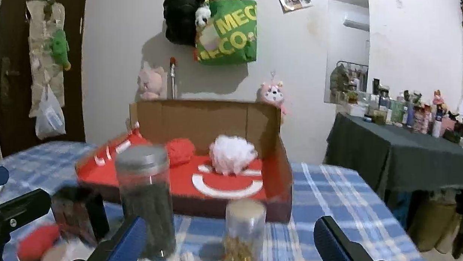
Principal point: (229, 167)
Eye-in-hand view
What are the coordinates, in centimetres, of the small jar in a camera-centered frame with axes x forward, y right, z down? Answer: (21.4, 1.5, 7.7)
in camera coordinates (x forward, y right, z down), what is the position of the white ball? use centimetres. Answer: (47.0, 0.7, -1.1)
